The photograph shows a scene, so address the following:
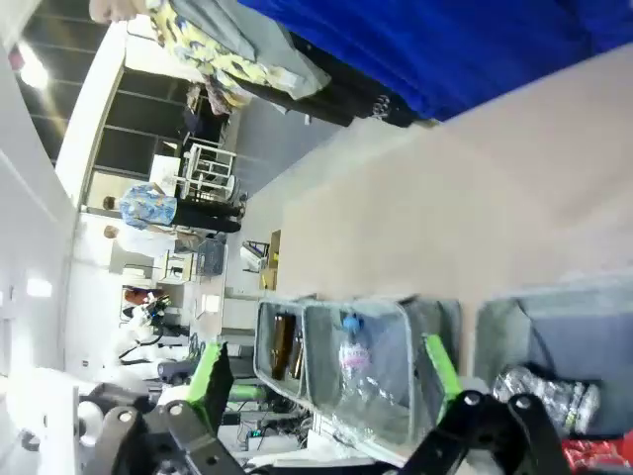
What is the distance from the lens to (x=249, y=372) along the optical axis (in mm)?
2504

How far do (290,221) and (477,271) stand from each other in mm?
691

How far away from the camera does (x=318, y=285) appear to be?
88.2 centimetres

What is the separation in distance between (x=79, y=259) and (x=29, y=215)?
210.0 centimetres

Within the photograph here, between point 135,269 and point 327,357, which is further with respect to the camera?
point 135,269

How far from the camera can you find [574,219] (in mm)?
355

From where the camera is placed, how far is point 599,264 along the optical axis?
0.318 metres

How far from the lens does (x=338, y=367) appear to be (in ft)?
2.336

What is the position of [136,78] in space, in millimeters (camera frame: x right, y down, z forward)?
(-2814, -2576, 4693)

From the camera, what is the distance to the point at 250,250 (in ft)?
10.853

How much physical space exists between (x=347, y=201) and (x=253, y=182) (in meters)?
3.709

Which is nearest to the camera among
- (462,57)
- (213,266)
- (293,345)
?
(462,57)

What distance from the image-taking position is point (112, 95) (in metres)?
4.524

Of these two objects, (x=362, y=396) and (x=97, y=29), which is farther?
(x=97, y=29)

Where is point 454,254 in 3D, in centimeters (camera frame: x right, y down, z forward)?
(21.5, 1.9, 52.5)

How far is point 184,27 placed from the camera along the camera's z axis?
93.1 cm

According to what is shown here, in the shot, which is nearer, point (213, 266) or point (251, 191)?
point (213, 266)

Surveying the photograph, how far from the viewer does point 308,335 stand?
68.4 centimetres

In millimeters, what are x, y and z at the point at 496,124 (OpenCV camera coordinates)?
(276, -182, 477)

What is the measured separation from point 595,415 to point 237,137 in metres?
5.698

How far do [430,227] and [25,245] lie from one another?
12.625ft

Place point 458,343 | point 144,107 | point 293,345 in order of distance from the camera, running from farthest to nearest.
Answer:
point 144,107 > point 293,345 > point 458,343

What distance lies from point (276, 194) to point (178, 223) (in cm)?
135.1
